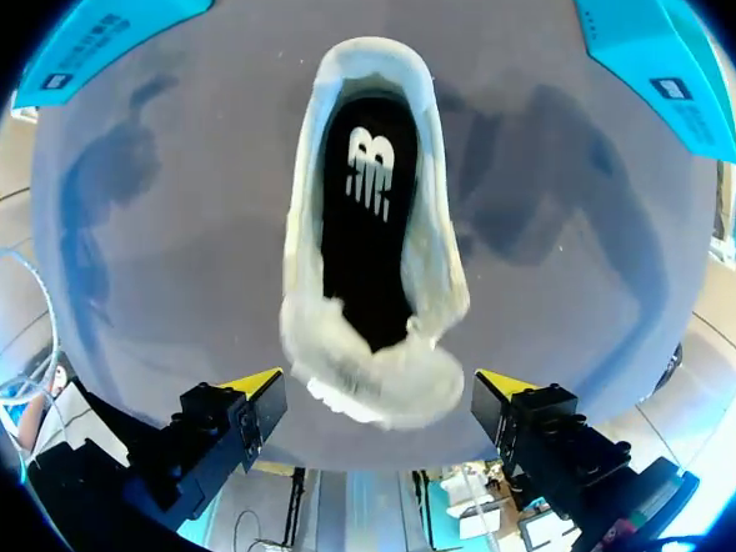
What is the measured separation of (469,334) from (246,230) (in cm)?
23.6

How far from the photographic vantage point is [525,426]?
60mm

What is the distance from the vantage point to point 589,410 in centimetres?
34.0

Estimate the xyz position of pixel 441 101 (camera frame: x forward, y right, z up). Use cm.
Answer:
(17.2, 5.7, 14.0)

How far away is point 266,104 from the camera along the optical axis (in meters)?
0.170

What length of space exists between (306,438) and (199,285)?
0.255m

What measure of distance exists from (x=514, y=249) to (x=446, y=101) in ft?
0.477

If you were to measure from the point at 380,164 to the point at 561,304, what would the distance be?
0.834 feet

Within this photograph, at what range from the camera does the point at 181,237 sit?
0.211m

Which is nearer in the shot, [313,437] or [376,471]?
[313,437]

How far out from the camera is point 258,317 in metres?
0.243

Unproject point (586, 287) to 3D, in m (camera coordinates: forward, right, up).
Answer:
(0.235, 0.261, -0.014)

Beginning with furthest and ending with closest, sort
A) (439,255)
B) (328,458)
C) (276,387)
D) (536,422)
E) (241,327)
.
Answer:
(328,458)
(241,327)
(439,255)
(276,387)
(536,422)

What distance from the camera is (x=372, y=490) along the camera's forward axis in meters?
0.533

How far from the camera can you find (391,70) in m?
0.079

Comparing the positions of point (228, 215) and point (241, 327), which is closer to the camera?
point (228, 215)

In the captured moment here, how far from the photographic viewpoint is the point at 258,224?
0.209m

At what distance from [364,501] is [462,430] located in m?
0.420

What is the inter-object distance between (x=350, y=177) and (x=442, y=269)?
0.082 metres

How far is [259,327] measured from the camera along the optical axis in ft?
0.812

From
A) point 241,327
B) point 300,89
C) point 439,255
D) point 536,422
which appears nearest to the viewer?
point 536,422

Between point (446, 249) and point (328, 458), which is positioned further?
point (328, 458)

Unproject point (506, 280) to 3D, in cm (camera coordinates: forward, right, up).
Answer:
(23.0, 13.4, -0.4)
